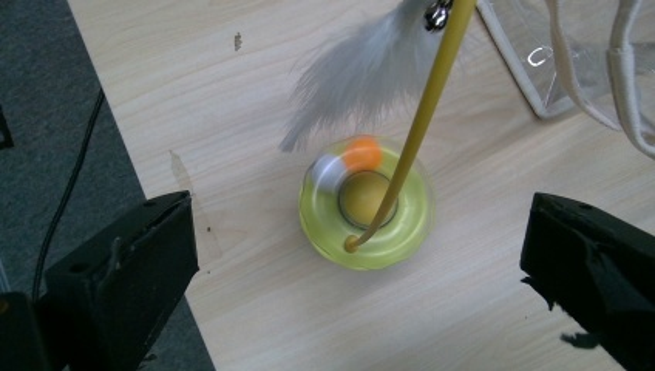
Question: how far away is the point at (345, 112) from the camera in this shot
Give it in centimeters.
Answer: 27.1 centimetres

Question: Depth estimate for the point at (541, 159), please. Give it in centimeters.
Answer: 27.7 centimetres

Question: Estimate depth: the point at (536, 115). Give it in centimeters.
Answer: 28.1 centimetres

Question: In this picture, how far from the camera is the point at (16, 173), in centimeters?
Answer: 84.5 centimetres

Question: Judging from the image, how far is the point at (345, 112) from the point at (541, 159), in centimeters?
Answer: 16.9 centimetres

Question: Report the depth value at the point at (254, 133). Give it in centimeters.
Answer: 26.4 centimetres

Question: Farther one, the point at (37, 161) or the point at (122, 104)?
Answer: The point at (37, 161)

